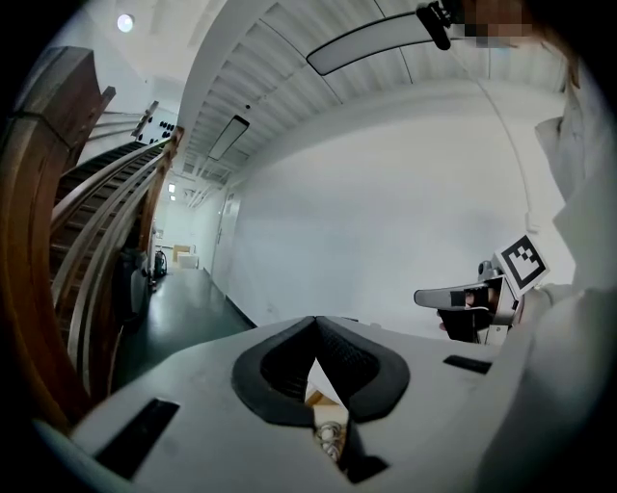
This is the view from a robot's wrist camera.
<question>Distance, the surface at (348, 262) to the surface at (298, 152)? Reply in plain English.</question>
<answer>The distance from the surface at (348, 262) to the surface at (298, 152) is 50.7 in.</answer>
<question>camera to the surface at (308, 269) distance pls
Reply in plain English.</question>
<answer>From the lens, the surface at (308, 269) is about 43.7 in away.</answer>
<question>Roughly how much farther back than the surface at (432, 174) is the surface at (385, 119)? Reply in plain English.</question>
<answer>The range offset of the surface at (385, 119) beyond the surface at (432, 174) is 7.9 in.</answer>
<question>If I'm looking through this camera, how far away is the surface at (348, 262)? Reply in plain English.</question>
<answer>The surface at (348, 262) appears at a camera distance of 35.7 in.</answer>
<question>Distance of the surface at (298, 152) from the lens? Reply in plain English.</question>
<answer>From where the picture was taken, the surface at (298, 152) is about 56.0 in away.</answer>
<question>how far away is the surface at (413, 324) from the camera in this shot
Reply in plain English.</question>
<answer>The range from the camera to the surface at (413, 324) is 23.8 in.</answer>
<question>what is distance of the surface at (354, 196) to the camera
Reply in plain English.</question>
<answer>Measured from the camera, the surface at (354, 196) is 37.0 in away.</answer>
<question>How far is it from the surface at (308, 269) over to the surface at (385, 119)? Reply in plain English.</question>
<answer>The surface at (308, 269) and the surface at (385, 119) sit about 51.7 in from each other.</answer>
